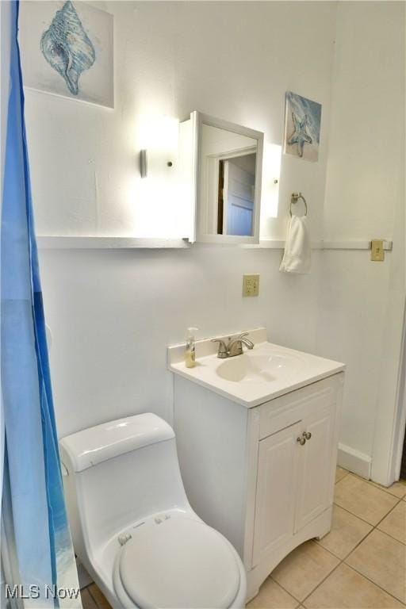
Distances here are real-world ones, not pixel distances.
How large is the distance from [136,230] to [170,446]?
0.82 m

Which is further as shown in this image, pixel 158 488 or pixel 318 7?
pixel 318 7

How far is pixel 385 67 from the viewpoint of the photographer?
1842 millimetres

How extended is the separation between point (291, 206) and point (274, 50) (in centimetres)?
73

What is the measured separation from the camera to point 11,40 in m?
0.67

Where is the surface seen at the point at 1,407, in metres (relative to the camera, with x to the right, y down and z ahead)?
(-0.39, 0.20, 0.71)

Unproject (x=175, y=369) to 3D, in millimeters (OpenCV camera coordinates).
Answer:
(-114, 269, 1523)

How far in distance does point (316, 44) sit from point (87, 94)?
4.54 ft

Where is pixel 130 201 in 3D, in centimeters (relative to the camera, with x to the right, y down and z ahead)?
(-27, -38, 135)

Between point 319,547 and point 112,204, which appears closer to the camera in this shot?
point 112,204

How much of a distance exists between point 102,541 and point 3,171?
1.14 meters

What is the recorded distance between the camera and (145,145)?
1.36 meters

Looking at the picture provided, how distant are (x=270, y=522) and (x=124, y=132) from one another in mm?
1538

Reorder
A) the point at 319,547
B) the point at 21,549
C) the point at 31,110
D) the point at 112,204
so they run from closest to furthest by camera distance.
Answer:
the point at 21,549, the point at 31,110, the point at 112,204, the point at 319,547

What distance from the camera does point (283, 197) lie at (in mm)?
1913

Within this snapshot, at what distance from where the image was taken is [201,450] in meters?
1.46

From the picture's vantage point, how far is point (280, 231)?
1920mm

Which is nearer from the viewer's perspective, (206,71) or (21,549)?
(21,549)

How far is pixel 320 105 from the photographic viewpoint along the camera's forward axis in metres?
2.01

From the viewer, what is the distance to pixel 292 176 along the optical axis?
1.94 m

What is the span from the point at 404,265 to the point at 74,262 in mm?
1566

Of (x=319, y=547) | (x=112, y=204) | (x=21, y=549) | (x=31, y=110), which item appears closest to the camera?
(x=21, y=549)

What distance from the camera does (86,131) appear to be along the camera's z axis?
4.01 ft
